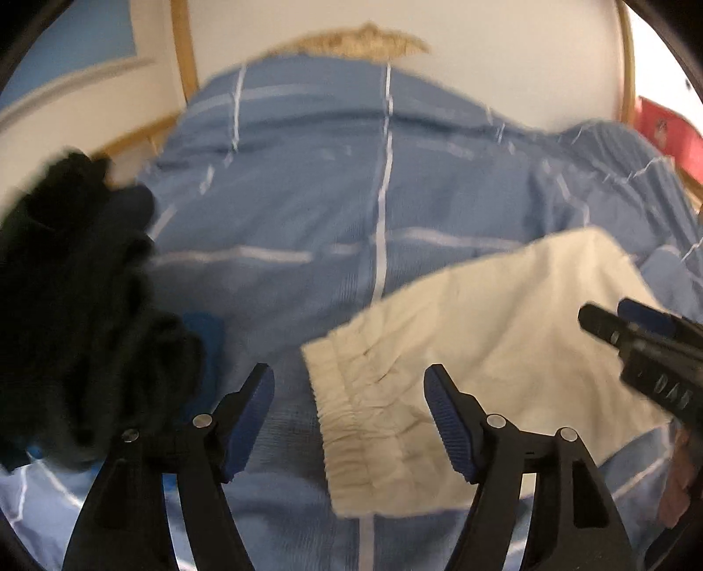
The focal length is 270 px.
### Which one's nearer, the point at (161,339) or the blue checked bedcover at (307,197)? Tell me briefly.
The point at (161,339) is nearer the lens.

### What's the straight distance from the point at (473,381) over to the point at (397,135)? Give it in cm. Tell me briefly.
About 50.6 cm, straight-line.

